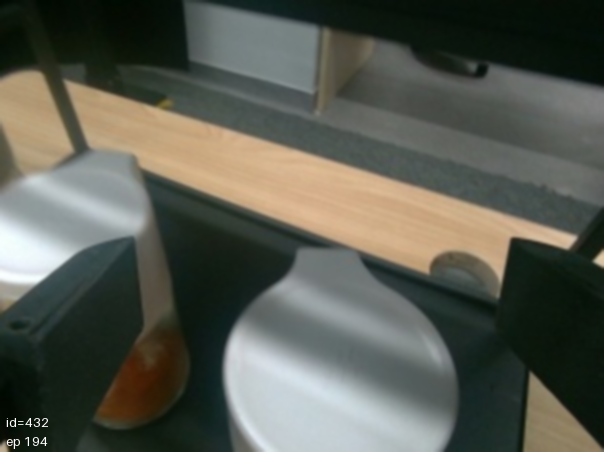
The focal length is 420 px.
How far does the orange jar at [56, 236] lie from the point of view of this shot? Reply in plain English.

The orange jar at [56, 236] sits about 0.130 m away.

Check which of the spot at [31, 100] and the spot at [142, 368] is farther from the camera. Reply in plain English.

The spot at [31, 100].

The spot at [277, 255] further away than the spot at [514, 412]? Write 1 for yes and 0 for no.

1

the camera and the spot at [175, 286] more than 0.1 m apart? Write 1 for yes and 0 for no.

1

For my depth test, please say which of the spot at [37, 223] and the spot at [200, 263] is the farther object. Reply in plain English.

It's the spot at [200, 263].

